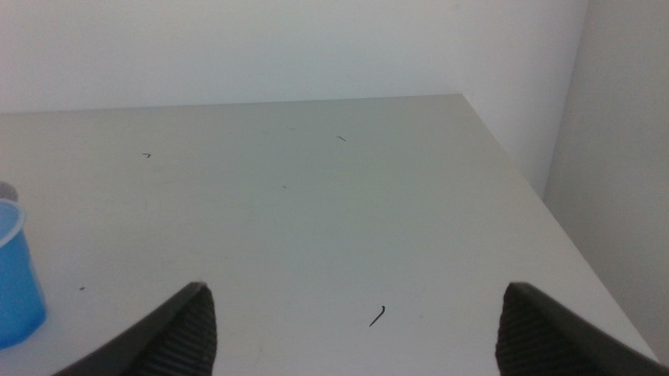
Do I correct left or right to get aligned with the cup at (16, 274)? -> left
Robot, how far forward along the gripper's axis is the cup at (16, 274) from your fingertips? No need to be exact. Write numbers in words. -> one hundred fifty millimetres
